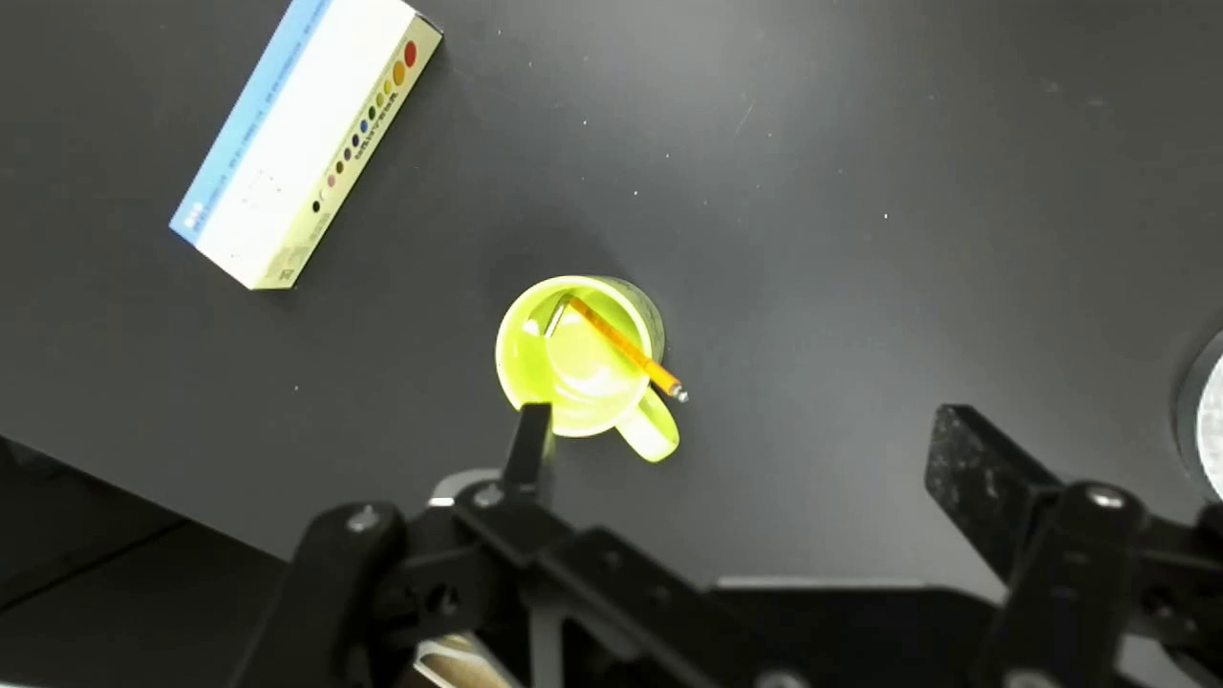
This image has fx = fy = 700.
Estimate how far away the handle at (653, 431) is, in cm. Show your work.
Actual size ≈ 3.4 cm
Edge pixels: (634, 408), (671, 452)
Apparent size = √((671 − 634)² + (452 − 408)²) = 57 px
Depth = focal length × actual size ÷ apparent size = 700 × 3.4 ÷ 57 = 41.8 cm
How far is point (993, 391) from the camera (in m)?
0.437
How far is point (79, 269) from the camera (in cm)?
52.4
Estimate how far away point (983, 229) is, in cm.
42.7
